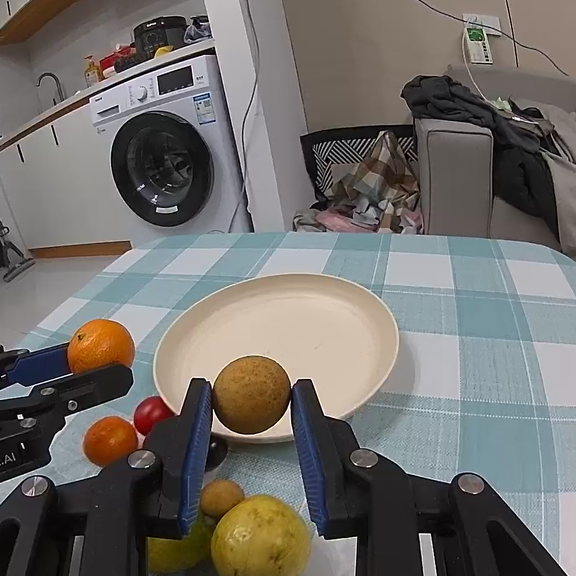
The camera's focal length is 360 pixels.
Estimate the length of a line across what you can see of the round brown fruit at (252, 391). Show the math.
Real span ≈ 2.7 cm
Edge pixels: (252, 355), (252, 434)
Span in pixels = 434 − 355 = 79 px
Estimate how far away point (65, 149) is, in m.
1.405
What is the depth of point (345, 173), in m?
1.472
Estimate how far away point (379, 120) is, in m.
1.316
